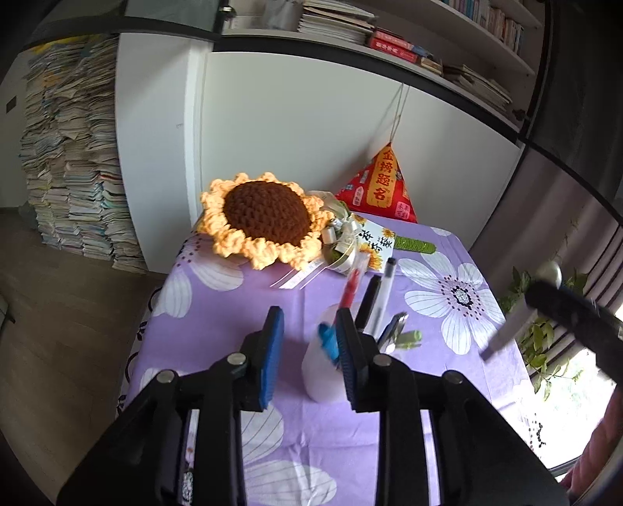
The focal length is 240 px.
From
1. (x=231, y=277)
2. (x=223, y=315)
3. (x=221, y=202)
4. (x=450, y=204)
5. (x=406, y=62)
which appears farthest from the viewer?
(x=450, y=204)

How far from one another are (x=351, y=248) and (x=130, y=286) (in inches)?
37.31

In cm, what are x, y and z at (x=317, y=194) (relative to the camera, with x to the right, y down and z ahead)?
(0.7, -10.0, 39.1)

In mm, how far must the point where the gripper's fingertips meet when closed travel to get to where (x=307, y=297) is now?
183

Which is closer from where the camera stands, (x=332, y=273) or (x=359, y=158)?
(x=332, y=273)

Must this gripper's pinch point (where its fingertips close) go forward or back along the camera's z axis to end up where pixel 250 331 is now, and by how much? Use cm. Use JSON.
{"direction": "forward", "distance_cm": 12.9}

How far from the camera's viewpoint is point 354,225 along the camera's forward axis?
34.0 cm

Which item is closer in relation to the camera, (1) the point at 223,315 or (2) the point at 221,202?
(1) the point at 223,315

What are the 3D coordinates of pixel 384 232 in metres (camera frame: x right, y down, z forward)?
(0.128, -0.040, 0.411)

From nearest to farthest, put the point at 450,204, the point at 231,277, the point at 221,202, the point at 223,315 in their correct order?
1. the point at 223,315
2. the point at 231,277
3. the point at 221,202
4. the point at 450,204

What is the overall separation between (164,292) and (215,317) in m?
0.080

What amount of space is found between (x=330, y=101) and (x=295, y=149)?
16.0cm

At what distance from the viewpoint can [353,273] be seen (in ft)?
0.577

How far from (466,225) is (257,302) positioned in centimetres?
86.4

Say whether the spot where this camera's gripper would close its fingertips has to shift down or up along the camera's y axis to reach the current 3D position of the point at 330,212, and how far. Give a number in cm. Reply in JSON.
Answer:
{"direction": "up", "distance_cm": 10.1}

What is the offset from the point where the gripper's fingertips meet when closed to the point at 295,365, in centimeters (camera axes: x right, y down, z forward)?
(-1.9, 8.5, 10.8)

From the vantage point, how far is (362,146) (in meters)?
0.596

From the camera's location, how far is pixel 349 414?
0.673 ft

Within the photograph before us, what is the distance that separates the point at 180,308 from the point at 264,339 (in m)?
0.219

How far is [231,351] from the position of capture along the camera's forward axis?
234 millimetres

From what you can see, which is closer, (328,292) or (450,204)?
(328,292)

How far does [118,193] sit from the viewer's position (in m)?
0.638

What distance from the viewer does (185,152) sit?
51.0 cm

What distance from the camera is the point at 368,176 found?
1.832ft

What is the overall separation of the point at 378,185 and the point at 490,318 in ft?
1.277

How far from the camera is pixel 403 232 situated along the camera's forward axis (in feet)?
1.567

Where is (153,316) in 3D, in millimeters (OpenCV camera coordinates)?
(-194, 75, 236)
